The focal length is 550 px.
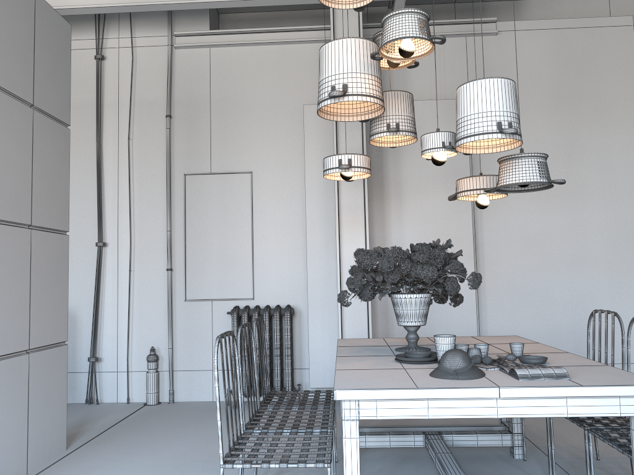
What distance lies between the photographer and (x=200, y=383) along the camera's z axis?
18.4 ft

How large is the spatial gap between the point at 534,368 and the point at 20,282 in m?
3.08

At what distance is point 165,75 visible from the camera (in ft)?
19.3

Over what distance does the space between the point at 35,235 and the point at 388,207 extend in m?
3.18

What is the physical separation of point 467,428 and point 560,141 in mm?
3176

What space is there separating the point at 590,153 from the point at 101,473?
5235 millimetres

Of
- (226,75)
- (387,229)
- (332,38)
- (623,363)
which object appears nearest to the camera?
(623,363)

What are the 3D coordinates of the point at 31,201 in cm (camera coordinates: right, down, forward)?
(-191, -24, 367)

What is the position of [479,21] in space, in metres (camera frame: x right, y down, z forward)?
(1.69, -2.25, 5.72)

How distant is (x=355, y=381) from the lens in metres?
2.24

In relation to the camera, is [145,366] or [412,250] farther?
[145,366]

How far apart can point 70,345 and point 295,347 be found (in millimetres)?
2342

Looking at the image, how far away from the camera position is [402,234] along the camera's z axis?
17.9 ft

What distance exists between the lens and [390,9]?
6289mm

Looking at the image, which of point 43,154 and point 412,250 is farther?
point 43,154

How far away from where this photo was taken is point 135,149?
583 centimetres

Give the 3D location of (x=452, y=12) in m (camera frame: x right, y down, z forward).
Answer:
(1.54, -2.56, 6.26)

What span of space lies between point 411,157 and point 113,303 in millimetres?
3417

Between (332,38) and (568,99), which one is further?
(568,99)

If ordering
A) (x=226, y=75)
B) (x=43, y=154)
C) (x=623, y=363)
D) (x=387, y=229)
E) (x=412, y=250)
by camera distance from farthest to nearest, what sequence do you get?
1. (x=226, y=75)
2. (x=387, y=229)
3. (x=43, y=154)
4. (x=623, y=363)
5. (x=412, y=250)

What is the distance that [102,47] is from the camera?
19.5ft

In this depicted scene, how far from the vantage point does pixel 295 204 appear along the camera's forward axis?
5.71 m

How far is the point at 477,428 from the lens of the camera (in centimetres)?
407
